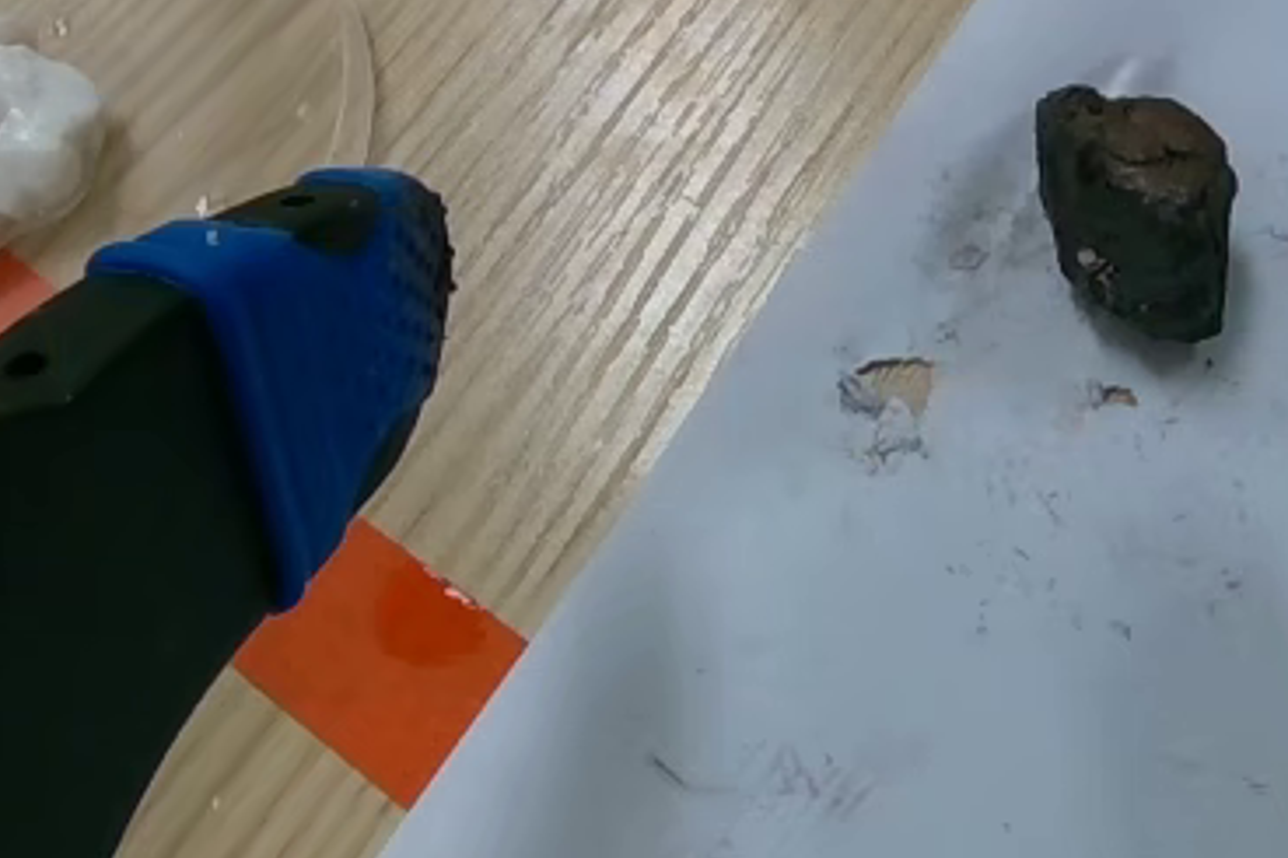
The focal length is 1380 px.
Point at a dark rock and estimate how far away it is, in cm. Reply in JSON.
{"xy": [1142, 211], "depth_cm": 13.4}
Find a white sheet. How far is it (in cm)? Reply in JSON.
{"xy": [1275, 768], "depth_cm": 12.9}
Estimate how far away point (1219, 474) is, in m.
0.142
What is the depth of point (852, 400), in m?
0.150
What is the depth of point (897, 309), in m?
0.154
